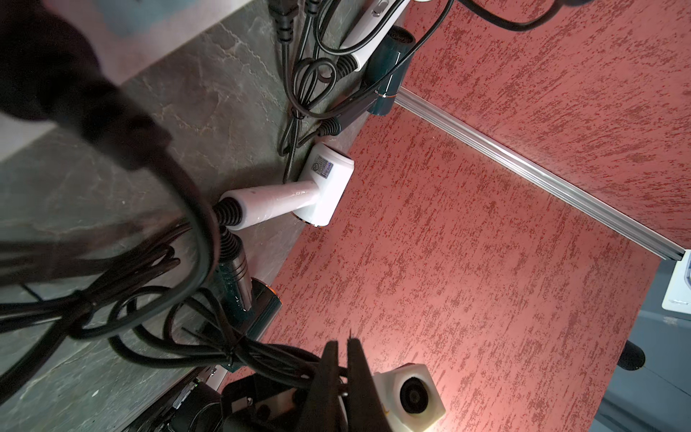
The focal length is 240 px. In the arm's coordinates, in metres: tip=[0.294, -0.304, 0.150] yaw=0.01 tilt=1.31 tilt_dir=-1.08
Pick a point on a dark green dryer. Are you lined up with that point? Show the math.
Dark green dryer: at (247, 295)
Spot straight below the gripper: (58, 173)
Error right in the picture ≈ -0.087 m (measured parallel to the ground, though from here the point appears right of the landing spot)
Error up in the picture ≈ -0.219 m
Picture right, in the arm's axes = (cos(yaw), sin(yaw)) = (cos(0.01), sin(0.01)) = (1.000, 0.010)
Picture up, in the arm's axes = (-sin(yaw), cos(yaw)) = (-0.010, 1.000)
Move = error right × picture right + error up × picture up = -0.087 × (1.000, 0.010) + (-0.219) × (-0.010, 1.000) = (-0.085, -0.220) m
New position = tip + move = (0.294, -0.304) + (-0.085, -0.220) = (0.209, -0.524) m
Distance to move = √((-0.085)² + (-0.220)²) = 0.236 m
Lined up (within 0.02 m)? 0.236 ≥ 0.02, so no
